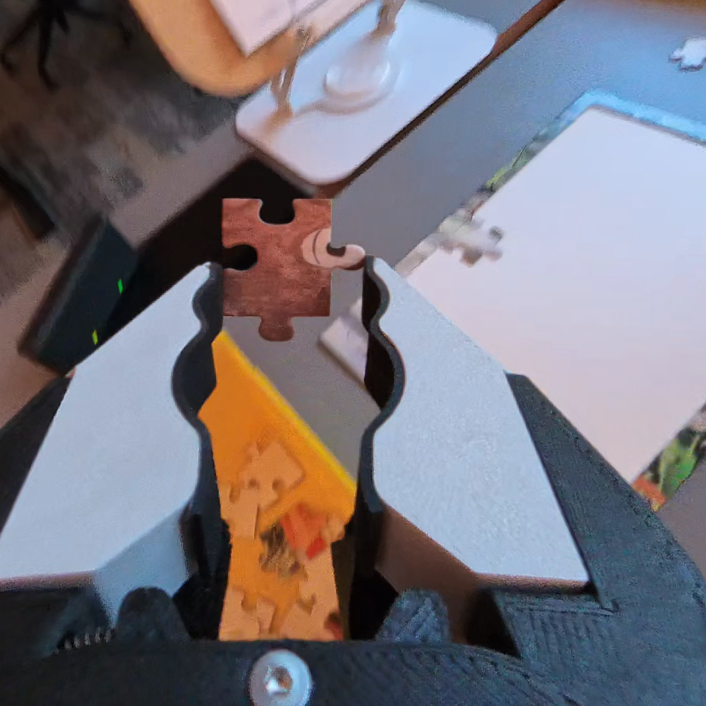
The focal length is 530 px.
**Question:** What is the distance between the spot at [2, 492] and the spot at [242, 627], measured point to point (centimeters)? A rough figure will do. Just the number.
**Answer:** 28

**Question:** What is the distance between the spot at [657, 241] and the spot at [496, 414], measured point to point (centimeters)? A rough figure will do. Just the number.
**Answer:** 34

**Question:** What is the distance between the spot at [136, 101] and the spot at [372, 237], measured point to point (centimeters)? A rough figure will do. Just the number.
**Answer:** 185

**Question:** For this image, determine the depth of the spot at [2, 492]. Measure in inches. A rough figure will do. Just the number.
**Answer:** 3

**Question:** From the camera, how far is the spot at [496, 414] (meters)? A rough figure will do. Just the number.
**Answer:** 0.09

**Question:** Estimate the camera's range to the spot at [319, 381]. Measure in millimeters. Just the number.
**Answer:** 376

